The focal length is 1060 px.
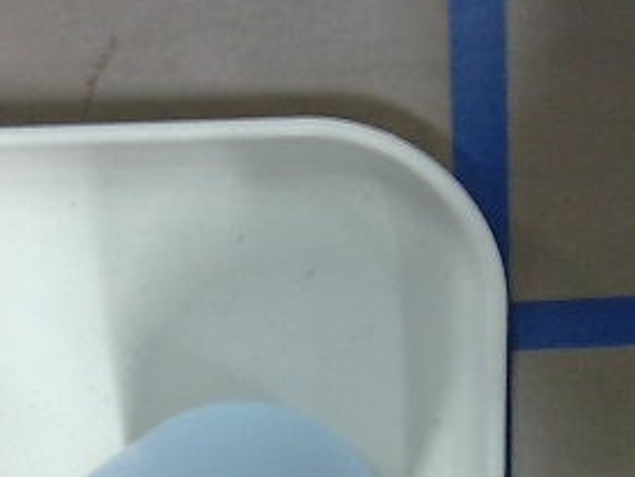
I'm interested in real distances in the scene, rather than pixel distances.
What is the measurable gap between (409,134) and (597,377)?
6.0 cm

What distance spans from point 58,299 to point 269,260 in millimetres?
43

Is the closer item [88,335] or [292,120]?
[292,120]

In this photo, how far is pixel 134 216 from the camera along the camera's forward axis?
201 mm

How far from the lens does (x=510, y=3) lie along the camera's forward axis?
0.186 metres

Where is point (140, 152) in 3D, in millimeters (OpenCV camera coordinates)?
(-32, -16, 198)

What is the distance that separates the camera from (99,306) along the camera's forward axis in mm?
208

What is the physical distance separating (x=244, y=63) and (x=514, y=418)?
86 mm

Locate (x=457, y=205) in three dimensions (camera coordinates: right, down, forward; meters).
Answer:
(0.024, -0.006, 0.186)

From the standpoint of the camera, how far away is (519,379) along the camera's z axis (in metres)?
0.205

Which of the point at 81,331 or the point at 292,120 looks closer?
the point at 292,120

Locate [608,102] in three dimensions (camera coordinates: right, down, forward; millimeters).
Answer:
(51, -24, 189)

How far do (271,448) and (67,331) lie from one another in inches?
2.06

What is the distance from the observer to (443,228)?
191 millimetres

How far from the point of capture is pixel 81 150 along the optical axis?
19.9cm

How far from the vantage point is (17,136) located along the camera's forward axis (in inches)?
7.66

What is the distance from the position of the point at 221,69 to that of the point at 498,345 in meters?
0.071

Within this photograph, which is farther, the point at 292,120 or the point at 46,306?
the point at 46,306

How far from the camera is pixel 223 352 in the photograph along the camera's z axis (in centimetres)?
20.7

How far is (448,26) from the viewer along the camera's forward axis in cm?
18.9

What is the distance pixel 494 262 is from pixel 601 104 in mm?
34
